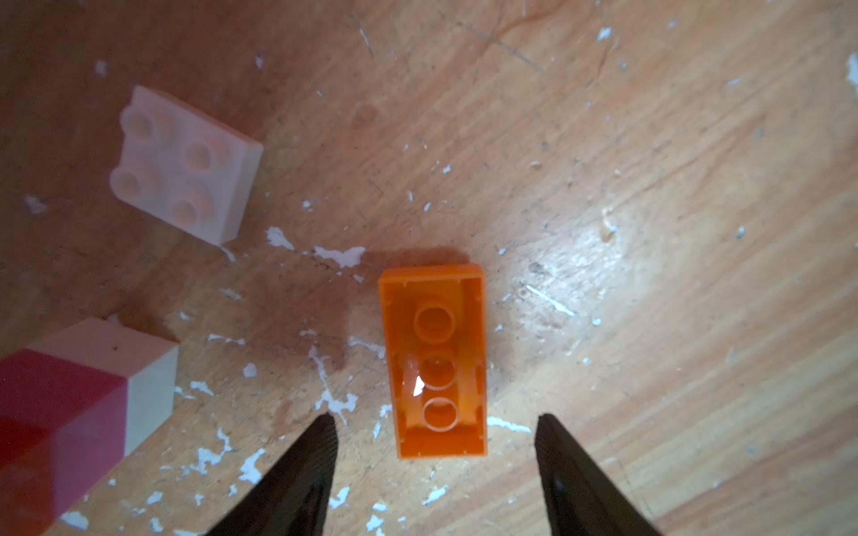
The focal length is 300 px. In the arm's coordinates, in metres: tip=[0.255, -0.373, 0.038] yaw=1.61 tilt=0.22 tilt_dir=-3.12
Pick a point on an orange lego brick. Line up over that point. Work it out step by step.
Orange lego brick: pixel (434, 361)
Where the gripper would land: (434, 415)
Offset right in the picture ≈ 0.000 m
Offset up in the picture ≈ 0.019 m
Picture right, in the arm's axes = (cos(yaw), sin(yaw)) = (cos(1.61), sin(1.61)) = (-0.039, 0.999)
Picture up, in the arm's axes = (-sin(yaw), cos(yaw)) = (-0.999, -0.039)
Move = offset right · picture right + offset up · picture up = 0.000 · (-0.039, 0.999) + 0.019 · (-0.999, -0.039) = (-0.019, -0.001) m
Goal = tip + move = (0.255, -0.373) + (-0.019, -0.001) = (0.236, -0.374) m
Length of the move = √((-0.019)² + (-0.001)²) = 0.019 m
Lined up already (within 0.02 m)? 0.019 < 0.02, so yes
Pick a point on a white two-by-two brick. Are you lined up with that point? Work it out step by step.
White two-by-two brick: pixel (185, 166)
Where the gripper would land: (434, 415)
Offset right in the picture ≈ -0.069 m
Offset up in the picture ≈ 0.076 m
Picture right, in the arm's axes = (cos(yaw), sin(yaw)) = (cos(1.61), sin(1.61)) = (-0.039, 0.999)
Picture up, in the arm's axes = (-sin(yaw), cos(yaw)) = (-0.999, -0.039)
Move = offset right · picture right + offset up · picture up = -0.069 · (-0.039, 0.999) + 0.076 · (-0.999, -0.039) = (-0.073, -0.072) m
Goal = tip + move = (0.255, -0.373) + (-0.073, -0.072) = (0.182, -0.445) m
Length of the move = √((-0.073)² + (-0.072)²) = 0.103 m
Lined up (within 0.02 m)? 0.103 ≥ 0.02, so no
